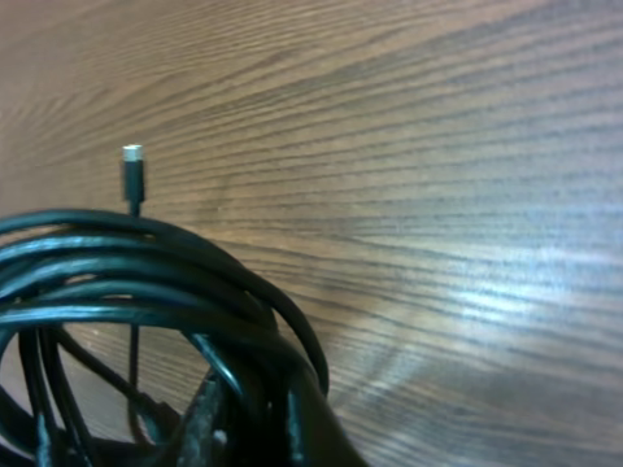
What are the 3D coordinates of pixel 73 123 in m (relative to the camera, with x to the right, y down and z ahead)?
(-0.218, -0.101, 0.367)

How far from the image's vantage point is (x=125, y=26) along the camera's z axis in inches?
14.20

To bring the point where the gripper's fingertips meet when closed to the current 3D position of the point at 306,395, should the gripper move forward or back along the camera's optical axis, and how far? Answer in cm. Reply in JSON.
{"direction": "back", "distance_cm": 1.9}

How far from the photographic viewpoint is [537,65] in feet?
0.67

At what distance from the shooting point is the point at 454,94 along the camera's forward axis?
0.22 meters

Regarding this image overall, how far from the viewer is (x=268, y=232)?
25.1 cm

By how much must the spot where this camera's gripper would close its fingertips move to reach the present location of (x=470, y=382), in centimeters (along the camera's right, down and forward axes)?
(7.7, 3.1, 9.5)

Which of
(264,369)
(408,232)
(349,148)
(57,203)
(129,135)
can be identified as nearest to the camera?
(264,369)

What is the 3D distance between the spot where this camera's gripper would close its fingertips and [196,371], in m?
0.18

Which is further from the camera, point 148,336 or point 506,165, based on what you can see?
point 148,336

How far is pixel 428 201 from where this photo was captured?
21.3cm

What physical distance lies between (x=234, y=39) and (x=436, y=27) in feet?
0.46

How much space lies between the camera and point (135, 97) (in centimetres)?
33.3

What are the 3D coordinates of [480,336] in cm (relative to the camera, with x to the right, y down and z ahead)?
(7.4, 4.5, 19.1)

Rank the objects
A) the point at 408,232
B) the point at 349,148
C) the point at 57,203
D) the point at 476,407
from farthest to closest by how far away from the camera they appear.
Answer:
the point at 57,203 → the point at 349,148 → the point at 408,232 → the point at 476,407

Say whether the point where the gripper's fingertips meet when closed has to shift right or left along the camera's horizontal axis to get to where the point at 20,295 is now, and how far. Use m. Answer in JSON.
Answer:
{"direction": "left", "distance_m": 0.056}

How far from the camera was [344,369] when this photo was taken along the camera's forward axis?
21.5cm

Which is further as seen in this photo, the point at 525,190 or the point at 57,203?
the point at 57,203

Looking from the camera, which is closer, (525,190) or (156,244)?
(156,244)

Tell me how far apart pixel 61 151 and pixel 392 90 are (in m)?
0.30

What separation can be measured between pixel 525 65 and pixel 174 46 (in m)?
0.25

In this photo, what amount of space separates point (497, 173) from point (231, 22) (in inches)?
8.43

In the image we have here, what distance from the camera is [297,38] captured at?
0.27 metres

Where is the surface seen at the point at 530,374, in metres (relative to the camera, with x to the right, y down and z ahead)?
(0.090, 0.058, 0.181)

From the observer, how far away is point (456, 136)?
0.699ft

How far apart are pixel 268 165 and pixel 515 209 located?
138mm
